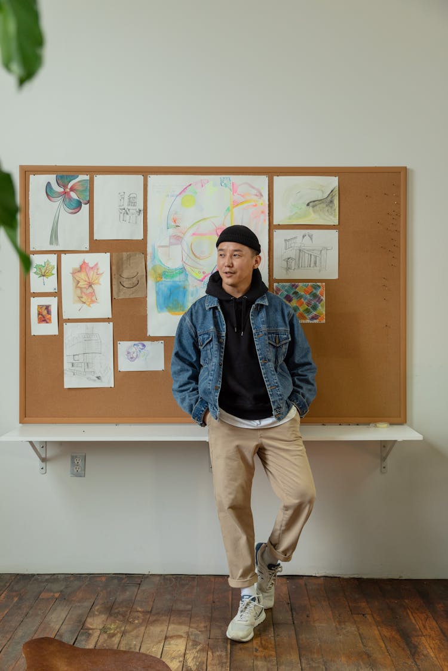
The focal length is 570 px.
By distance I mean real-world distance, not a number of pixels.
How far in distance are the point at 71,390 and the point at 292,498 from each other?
1211mm

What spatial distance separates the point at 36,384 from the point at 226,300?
3.55ft

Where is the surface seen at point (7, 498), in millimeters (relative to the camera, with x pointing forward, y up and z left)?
(2922, -836, 1106)

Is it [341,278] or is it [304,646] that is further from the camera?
[341,278]

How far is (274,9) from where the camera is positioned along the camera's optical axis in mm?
2789

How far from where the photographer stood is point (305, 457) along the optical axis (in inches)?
98.1

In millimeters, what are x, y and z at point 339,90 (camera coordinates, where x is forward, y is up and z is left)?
(2811, 1206, -568)

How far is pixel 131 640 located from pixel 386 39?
9.68 feet

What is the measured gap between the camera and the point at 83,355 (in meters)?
2.85

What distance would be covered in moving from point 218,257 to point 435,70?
1.46 meters

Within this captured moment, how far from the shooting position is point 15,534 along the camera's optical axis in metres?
2.91

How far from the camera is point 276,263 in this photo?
2.81 metres

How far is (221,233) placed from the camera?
8.31ft

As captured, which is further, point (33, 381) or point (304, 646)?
point (33, 381)

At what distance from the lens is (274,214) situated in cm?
281

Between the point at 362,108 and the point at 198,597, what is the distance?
2472 mm

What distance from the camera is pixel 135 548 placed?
2.90m

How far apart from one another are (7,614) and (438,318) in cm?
242

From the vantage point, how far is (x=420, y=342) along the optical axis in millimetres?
2859

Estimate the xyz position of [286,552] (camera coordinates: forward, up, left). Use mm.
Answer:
(2441, -928, -266)
